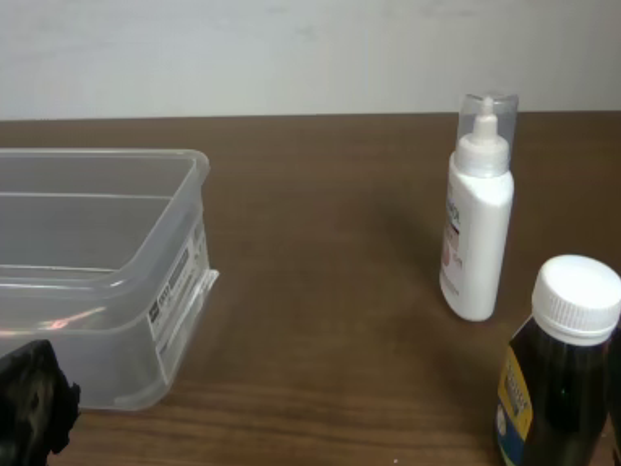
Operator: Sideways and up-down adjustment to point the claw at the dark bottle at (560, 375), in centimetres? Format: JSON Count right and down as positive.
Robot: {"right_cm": 9.3, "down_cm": 7.8}
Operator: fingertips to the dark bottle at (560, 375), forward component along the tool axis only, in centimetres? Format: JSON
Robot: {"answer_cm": 7.6}
